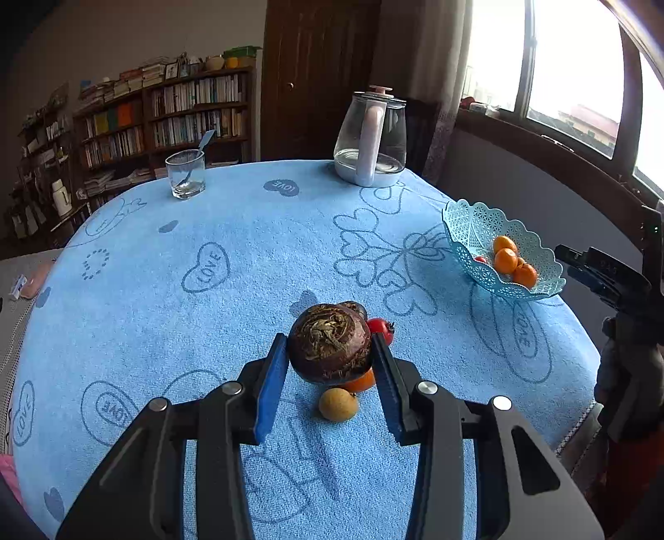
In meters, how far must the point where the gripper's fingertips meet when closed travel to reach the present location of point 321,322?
0.024

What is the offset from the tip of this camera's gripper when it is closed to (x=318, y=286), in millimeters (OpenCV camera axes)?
(-11, -21, 142)

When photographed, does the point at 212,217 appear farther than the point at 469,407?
Yes

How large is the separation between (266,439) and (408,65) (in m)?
1.595

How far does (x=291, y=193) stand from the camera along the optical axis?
429mm

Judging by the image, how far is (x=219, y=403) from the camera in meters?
0.066

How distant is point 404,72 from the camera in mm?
1057

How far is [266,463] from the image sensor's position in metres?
0.136

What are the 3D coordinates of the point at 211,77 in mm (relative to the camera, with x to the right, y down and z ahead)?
(-810, -1352, 1233)

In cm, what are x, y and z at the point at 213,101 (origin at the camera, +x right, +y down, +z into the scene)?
(-81.1, -120.8, 135.5)

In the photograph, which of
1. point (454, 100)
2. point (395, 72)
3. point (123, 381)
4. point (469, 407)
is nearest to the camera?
point (469, 407)

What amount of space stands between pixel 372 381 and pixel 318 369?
0.316 feet

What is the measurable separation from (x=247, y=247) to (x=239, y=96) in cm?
168.6

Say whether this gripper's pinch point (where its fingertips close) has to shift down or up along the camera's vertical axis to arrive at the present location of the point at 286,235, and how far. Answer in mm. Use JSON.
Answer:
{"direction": "up", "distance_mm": 86}

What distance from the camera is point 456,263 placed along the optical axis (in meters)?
0.328

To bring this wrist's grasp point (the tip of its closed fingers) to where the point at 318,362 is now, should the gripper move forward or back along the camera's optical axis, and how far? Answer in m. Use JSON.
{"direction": "back", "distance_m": 0.030}

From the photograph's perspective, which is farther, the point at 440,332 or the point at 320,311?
the point at 440,332

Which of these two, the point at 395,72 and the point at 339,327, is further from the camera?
the point at 395,72

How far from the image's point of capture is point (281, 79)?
4.827ft

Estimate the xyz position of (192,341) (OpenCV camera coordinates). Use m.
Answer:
(-0.124, 0.061, 0.203)

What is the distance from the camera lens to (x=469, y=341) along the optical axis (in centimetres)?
23.0

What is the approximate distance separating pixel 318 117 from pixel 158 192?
1.701 m

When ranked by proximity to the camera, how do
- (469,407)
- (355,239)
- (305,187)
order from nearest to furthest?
(469,407) → (355,239) → (305,187)

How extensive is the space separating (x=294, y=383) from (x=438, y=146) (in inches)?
50.05

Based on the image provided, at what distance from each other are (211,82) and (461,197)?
1747 millimetres

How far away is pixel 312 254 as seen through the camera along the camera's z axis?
31.2 cm

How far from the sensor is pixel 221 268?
0.906ft
